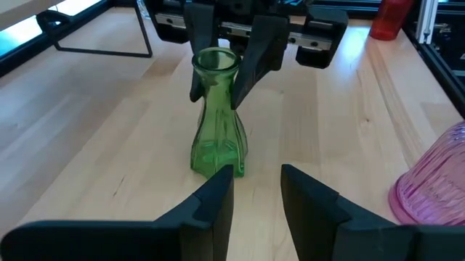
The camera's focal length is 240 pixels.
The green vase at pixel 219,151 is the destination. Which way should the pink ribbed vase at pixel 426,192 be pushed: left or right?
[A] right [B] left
B
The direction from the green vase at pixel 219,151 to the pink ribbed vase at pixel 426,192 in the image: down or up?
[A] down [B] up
A
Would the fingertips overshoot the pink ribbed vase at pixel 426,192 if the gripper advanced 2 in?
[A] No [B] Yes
A
